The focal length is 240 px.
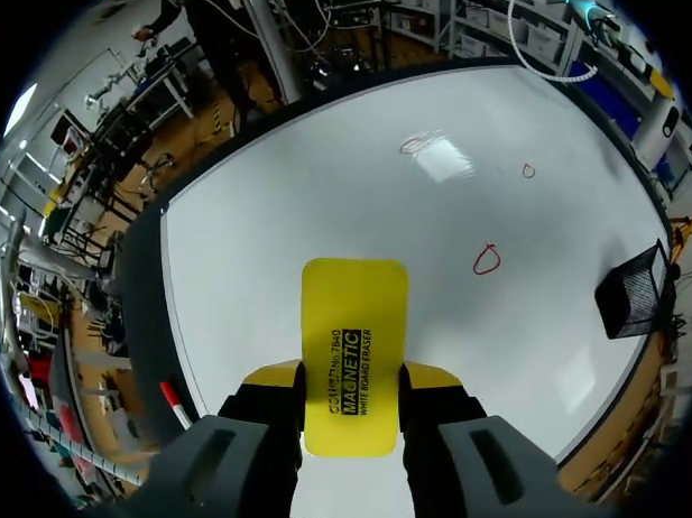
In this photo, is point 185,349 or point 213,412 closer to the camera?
point 213,412

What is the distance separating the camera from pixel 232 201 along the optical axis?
0.917ft

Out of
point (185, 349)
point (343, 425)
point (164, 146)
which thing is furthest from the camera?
point (164, 146)

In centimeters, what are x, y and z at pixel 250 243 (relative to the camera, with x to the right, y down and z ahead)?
(-10.7, -1.7, 25.0)

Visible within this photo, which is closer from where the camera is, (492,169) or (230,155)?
(492,169)

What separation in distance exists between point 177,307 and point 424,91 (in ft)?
1.577

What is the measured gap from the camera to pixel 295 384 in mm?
82

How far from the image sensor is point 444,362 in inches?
6.94

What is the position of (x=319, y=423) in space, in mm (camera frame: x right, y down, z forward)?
(-13, 77, 91)

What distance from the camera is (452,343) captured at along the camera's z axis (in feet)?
0.592

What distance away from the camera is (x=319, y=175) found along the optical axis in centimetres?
26.5

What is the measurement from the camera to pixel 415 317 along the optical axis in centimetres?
19.5

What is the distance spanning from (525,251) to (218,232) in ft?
1.161

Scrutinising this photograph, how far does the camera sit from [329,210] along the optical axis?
24.6cm

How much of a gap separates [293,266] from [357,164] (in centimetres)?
13.8

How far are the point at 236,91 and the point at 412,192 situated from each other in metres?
1.727

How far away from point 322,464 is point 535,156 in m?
0.448

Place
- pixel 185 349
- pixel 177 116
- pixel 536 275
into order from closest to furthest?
pixel 536 275 < pixel 185 349 < pixel 177 116

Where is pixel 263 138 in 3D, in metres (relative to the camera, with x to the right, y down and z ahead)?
(-0.129, -0.186, 0.315)

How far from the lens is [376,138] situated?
272mm

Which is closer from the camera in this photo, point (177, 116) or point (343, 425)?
point (343, 425)

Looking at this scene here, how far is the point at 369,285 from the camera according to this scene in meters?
0.100

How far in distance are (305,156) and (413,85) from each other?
0.230 meters
